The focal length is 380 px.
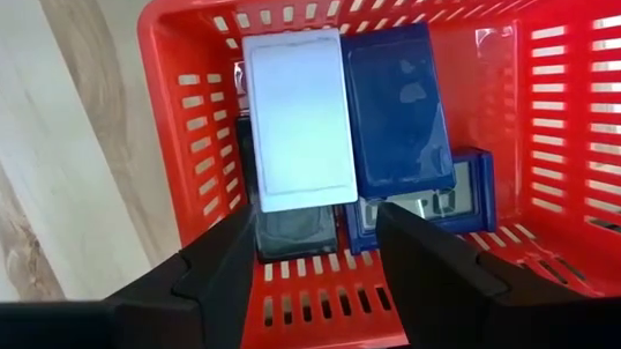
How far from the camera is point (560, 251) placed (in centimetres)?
15.5

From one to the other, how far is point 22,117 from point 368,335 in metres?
0.17

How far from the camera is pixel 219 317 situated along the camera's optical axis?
0.07m

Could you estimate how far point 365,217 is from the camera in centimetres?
15.3

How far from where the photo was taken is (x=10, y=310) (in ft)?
0.11

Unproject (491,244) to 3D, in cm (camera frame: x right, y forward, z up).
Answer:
(7.5, 16.3, -2.9)

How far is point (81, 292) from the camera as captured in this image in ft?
0.58

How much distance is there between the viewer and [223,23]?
111 millimetres

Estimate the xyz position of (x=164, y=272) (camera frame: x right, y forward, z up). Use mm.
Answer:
(-26, 67, -18)

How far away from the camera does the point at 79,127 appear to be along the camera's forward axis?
15.7 centimetres

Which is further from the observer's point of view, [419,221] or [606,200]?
[606,200]

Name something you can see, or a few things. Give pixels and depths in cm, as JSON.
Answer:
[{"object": "dark blue block", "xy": [397, 105], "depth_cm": 13.7}, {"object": "white flat block", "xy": [299, 117], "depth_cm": 13.3}, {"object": "red tray", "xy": [187, 128], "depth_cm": 11.3}]

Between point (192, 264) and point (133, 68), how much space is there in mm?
115

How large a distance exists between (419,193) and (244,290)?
9.0cm

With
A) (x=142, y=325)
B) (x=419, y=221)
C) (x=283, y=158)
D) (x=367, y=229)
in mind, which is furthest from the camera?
(x=367, y=229)

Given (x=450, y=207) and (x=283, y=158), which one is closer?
(x=283, y=158)

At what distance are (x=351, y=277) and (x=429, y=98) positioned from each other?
7.4cm

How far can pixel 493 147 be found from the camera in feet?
0.56
